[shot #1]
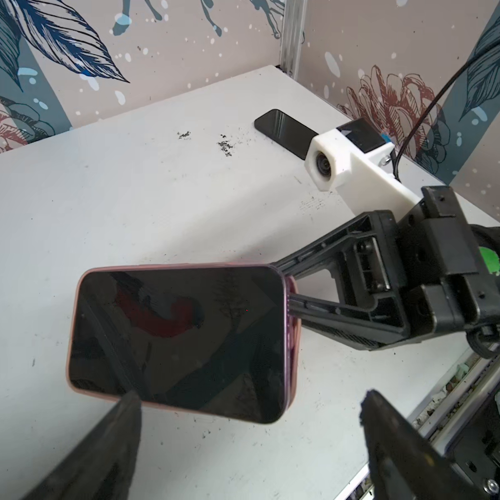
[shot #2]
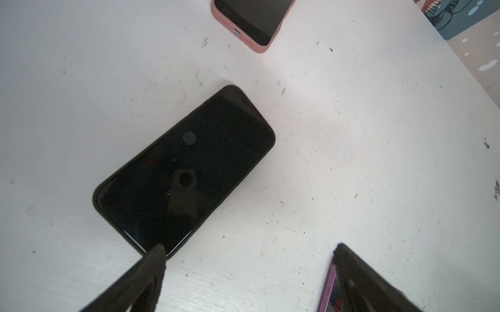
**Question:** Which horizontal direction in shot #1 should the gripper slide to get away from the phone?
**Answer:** right

